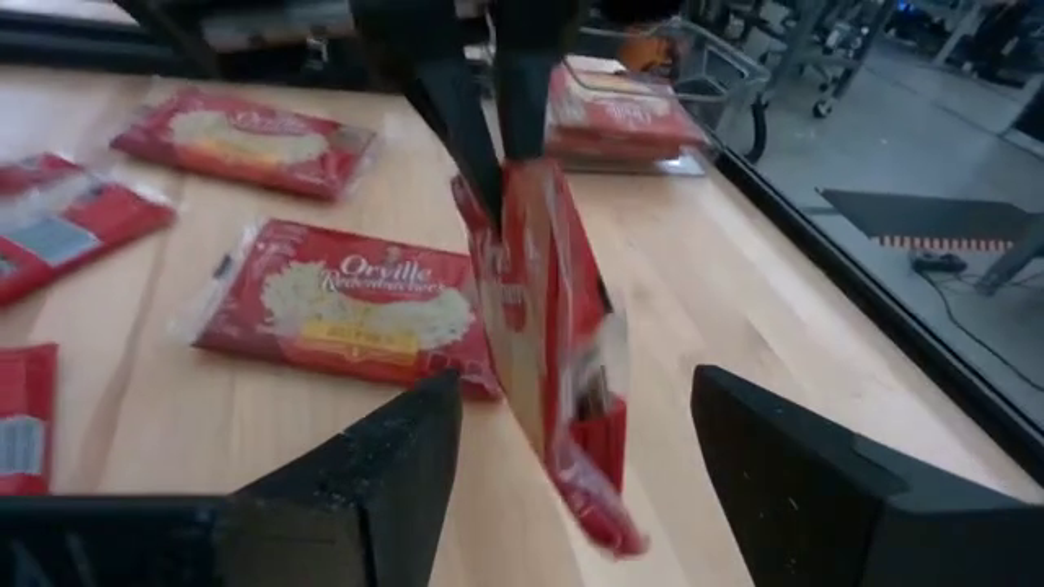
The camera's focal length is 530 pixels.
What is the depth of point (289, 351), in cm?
26.5
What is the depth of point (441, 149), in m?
0.473
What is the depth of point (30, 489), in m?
0.194
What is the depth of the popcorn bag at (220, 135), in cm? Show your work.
Actual size ≈ 16.7 cm
Edge pixels: (139, 117), (365, 167)
Size in pixels = √((365 - 139)² + (167 - 117)²) = 231 px
Depth = focal length × actual size / size in pixels = 530 × 16.7 / 231 = 38.3 cm
